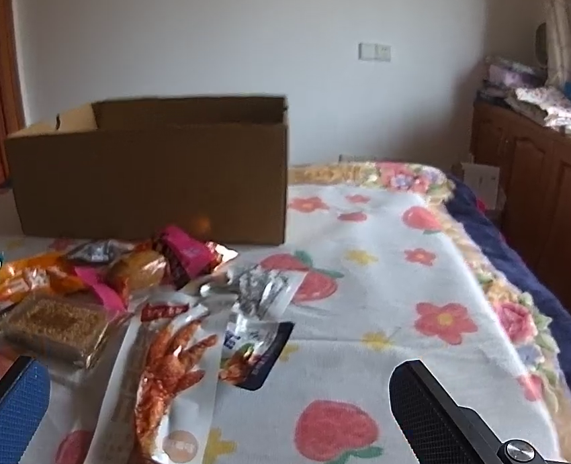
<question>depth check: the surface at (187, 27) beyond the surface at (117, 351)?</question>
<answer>yes</answer>
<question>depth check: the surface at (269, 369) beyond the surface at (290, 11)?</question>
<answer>no</answer>
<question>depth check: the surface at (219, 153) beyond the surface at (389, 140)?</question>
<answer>no</answer>
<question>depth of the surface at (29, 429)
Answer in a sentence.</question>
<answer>I'd say 8.2 cm.</answer>
